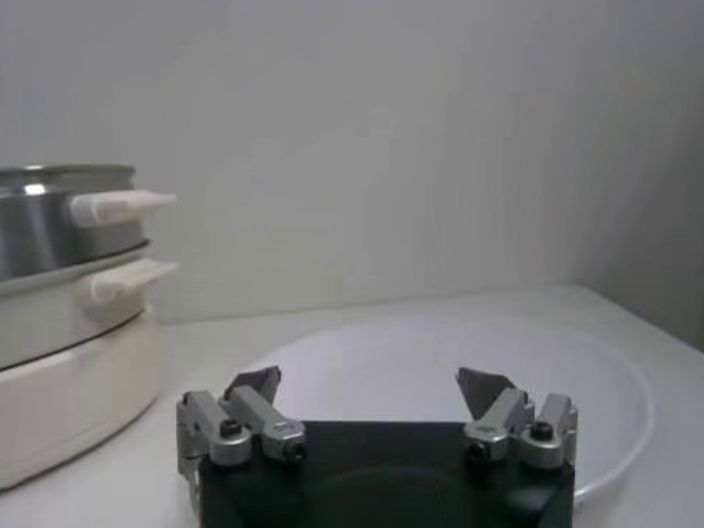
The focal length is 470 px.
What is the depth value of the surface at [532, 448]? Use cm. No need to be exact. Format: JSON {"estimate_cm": 14}
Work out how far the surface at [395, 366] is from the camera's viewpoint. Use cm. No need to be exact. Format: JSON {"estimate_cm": 45}
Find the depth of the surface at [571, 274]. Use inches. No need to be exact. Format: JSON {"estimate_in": 26}
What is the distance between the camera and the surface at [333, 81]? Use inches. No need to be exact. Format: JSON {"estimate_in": 25}
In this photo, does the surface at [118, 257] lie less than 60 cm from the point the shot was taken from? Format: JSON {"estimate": true}
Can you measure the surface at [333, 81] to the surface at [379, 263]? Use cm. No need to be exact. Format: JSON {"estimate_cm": 26}
